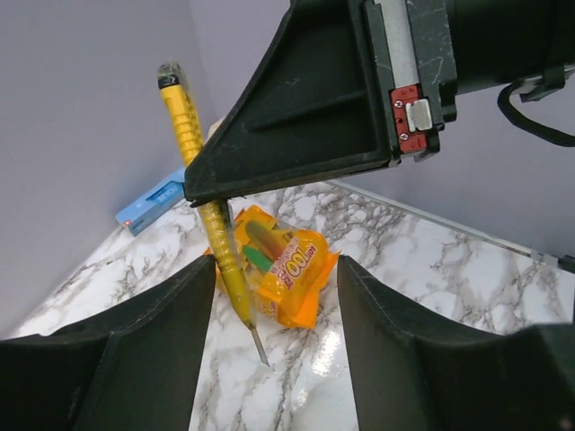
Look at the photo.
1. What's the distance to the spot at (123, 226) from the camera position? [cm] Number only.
60.7
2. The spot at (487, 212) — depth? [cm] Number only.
59.2
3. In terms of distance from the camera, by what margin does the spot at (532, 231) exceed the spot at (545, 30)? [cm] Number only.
47.6
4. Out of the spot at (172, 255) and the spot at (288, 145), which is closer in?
spot at (288, 145)
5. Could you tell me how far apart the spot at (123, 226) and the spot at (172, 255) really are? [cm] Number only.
10.8
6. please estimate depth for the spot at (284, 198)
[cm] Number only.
65.1
